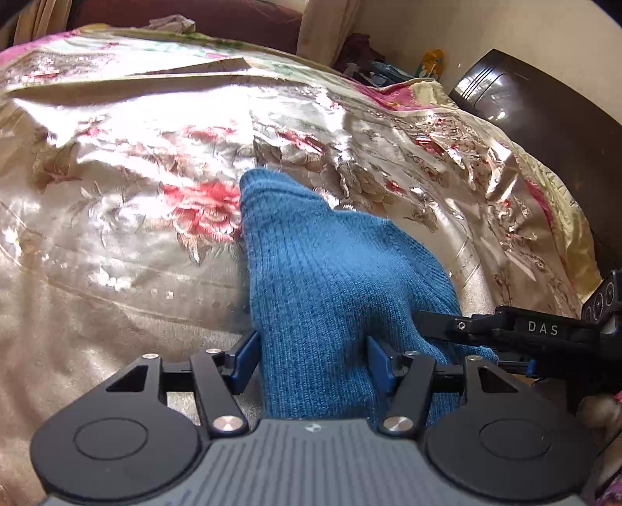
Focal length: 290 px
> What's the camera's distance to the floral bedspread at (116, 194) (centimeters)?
19.7 cm from the camera.
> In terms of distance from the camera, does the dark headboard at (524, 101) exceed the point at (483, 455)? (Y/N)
Y
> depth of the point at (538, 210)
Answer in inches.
Estimated at 21.5 in.
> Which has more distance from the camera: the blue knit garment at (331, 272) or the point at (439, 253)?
The point at (439, 253), I'd say.
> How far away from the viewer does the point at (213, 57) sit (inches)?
It's 24.4 in away.
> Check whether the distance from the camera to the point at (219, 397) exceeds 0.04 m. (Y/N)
Y
